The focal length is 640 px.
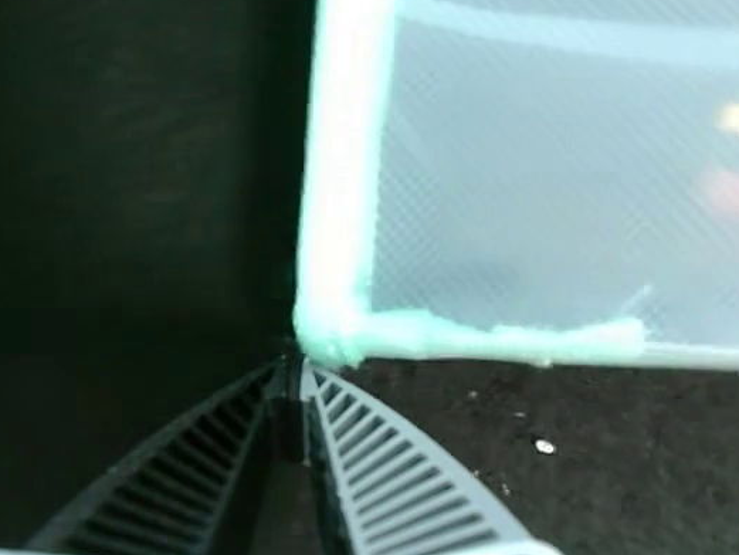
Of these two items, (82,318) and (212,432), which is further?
(82,318)

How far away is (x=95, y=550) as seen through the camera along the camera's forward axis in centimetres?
8.1

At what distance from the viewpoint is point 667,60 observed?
0.457 feet

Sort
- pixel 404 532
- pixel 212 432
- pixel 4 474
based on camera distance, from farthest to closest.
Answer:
pixel 4 474 > pixel 212 432 > pixel 404 532

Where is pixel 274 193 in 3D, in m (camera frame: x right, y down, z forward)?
(-0.020, -0.018, 0.134)

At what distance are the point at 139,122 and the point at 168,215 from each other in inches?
0.80

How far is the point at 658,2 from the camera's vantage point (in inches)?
5.46

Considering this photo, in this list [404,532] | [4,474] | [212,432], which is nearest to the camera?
[404,532]

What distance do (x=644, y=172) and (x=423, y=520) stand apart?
93 mm

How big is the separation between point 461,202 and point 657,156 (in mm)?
43

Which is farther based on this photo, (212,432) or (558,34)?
(558,34)

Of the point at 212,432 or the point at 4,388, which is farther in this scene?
the point at 4,388

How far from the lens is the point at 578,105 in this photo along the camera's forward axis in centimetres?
14.0

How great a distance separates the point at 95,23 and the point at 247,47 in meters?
0.032

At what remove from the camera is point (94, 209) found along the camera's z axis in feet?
0.438

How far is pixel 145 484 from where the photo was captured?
92 mm

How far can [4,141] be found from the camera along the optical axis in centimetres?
13.3

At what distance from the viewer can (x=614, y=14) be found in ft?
0.456

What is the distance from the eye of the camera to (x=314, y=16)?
0.134m

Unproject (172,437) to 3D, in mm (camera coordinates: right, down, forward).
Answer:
(-31, 26, 101)

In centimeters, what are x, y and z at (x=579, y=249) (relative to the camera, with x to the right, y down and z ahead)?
(4.4, -0.6, 13.8)

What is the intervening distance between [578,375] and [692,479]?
0.103 ft

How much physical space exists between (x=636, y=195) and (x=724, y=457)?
57 mm
